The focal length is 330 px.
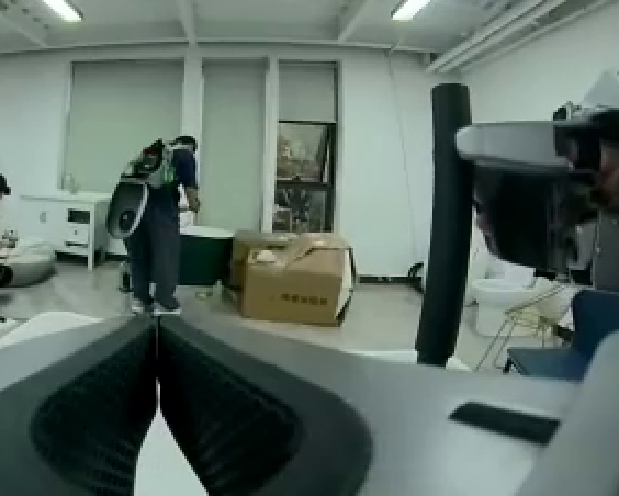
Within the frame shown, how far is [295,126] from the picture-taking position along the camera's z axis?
12.905 ft

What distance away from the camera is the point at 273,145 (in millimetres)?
3858

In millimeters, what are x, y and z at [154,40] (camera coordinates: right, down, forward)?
(-1601, -2359, 2977)

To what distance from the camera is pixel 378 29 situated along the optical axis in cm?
354.2

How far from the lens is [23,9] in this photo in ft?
6.327

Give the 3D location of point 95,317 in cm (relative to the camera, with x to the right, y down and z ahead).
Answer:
(-151.9, 61.1, 217.4)

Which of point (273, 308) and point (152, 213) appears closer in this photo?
point (152, 213)

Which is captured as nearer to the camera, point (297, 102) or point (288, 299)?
point (288, 299)

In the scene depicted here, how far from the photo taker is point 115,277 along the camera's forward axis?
304.2cm

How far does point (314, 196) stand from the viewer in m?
4.173

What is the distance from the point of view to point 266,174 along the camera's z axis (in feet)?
12.808

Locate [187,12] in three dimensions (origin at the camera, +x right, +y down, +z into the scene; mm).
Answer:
(-1000, -2267, 2519)

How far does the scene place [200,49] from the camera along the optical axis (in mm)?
3342

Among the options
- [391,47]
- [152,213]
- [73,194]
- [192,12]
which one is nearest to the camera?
[152,213]

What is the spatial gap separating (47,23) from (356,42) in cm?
374.1

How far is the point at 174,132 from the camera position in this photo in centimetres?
353.9

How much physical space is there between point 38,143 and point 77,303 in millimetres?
2399

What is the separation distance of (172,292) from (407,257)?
2.885 meters

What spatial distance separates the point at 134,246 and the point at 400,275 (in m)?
3.169

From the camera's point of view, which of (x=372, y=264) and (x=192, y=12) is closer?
(x=192, y=12)

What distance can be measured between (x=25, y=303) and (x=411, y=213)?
13.567 feet

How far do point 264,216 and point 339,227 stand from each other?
0.873 meters

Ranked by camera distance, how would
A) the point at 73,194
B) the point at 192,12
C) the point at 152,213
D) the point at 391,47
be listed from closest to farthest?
the point at 152,213 → the point at 192,12 → the point at 73,194 → the point at 391,47
